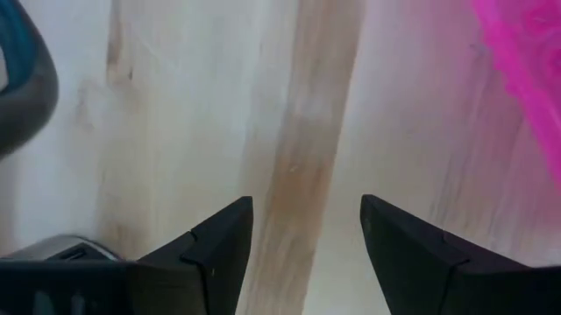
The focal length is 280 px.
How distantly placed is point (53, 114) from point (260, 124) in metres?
0.13

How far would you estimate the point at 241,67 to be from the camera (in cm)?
13.6

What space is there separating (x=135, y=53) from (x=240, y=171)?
0.09 m

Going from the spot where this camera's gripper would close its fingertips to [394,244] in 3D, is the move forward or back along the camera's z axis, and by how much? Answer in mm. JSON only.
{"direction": "back", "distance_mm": 30}

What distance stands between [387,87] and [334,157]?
0.04 m

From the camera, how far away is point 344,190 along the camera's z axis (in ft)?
0.42

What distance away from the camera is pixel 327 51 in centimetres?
12.4

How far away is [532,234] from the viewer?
0.361ft

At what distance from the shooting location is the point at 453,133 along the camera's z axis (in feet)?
0.37

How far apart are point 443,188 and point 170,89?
138 millimetres

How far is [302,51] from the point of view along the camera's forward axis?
0.417 ft

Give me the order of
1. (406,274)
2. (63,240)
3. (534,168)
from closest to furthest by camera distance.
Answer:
(406,274) < (534,168) < (63,240)

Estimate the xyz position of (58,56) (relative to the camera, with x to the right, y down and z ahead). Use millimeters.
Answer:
(-132, -61, 165)

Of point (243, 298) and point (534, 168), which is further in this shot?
point (243, 298)

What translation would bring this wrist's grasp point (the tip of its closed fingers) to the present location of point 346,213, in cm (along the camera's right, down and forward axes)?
(1.9, 0.5, 1.9)

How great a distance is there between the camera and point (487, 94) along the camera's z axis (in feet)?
0.36

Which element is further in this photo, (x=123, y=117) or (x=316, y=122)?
(x=123, y=117)

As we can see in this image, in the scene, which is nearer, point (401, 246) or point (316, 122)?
point (401, 246)

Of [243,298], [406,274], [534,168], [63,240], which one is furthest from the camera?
[63,240]

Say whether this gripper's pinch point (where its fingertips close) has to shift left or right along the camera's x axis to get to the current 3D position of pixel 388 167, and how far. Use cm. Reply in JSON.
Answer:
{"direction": "right", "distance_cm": 3.6}

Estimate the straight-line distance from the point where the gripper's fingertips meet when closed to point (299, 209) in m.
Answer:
0.03

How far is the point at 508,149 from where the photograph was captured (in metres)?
0.11

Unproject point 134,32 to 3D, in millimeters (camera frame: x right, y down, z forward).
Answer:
(-79, -68, 150)

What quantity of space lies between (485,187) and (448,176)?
1.4cm

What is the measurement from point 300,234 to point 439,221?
6.1 cm

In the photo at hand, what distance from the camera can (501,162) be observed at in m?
0.11

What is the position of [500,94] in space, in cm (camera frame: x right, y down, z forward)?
(8.4, -2.6, 10.8)
